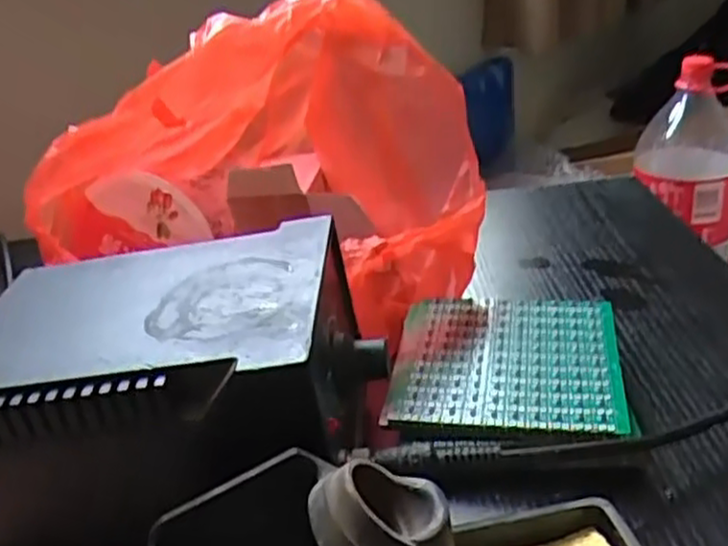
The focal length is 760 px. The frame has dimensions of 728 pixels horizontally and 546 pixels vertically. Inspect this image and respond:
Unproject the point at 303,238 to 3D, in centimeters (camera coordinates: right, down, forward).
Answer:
(-2.4, -1.4, 30.1)

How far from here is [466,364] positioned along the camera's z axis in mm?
345

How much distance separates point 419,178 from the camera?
1.940 feet

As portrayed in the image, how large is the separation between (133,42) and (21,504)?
30.3 centimetres

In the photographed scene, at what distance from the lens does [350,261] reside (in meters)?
0.352

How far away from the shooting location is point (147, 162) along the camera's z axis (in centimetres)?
38.9

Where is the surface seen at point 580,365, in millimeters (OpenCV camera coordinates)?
(95, 40, 335)

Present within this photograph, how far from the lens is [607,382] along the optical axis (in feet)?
1.054

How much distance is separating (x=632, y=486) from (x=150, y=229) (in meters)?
0.272

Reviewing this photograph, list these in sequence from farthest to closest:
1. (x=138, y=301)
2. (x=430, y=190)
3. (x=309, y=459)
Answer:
1. (x=430, y=190)
2. (x=138, y=301)
3. (x=309, y=459)

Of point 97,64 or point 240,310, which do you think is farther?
point 97,64

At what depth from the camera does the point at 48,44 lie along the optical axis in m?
0.501

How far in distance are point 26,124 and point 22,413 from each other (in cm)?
39.3

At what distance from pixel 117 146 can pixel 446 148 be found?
26.4cm

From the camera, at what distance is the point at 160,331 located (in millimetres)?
257

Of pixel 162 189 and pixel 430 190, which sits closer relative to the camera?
pixel 162 189

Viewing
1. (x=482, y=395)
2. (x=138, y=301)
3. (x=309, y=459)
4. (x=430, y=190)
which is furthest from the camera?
(x=430, y=190)

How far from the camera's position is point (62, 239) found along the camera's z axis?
16.50 inches

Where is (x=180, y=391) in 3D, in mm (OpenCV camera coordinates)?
(-58, 37, 239)

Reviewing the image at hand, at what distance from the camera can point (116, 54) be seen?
1.572ft

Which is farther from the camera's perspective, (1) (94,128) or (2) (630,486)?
(1) (94,128)

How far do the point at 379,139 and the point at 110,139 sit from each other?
0.188m
